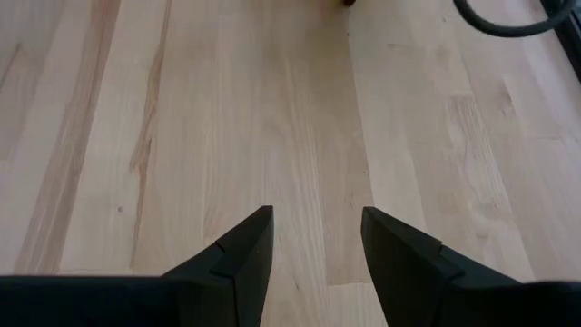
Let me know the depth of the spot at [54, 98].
0.242 m.
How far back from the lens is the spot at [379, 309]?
0.224 m.
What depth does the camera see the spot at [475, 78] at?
0.337 m.
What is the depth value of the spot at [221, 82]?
0.275 m.
